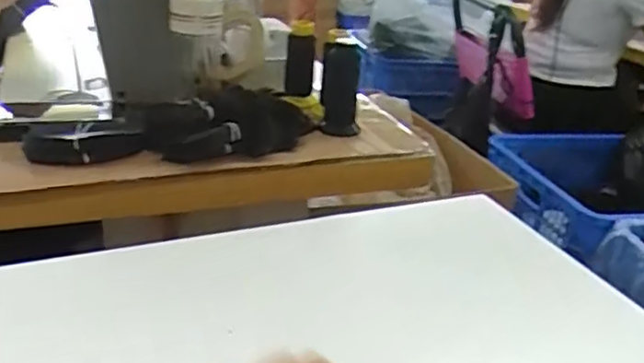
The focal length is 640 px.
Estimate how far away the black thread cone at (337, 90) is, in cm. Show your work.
Edges: (340, 42), (338, 136)
Real size ≈ 12.7 cm
Size in the image = sqrt((340 - 338)^2 + (136 - 42)^2) = 94 px
Depth = focal length * real size / size in the image = 640 * 12.7 / 94 = 86.5 cm
